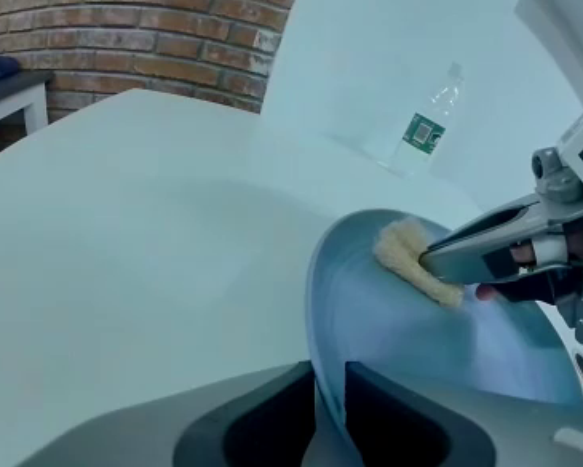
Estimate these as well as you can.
Find how much deeper the sponge @ <411, 264> is than the spot at <406, 331> in this image. Answer in centimetres. (Use "NOT_FOUND" if it's out of view.)
3.2cm
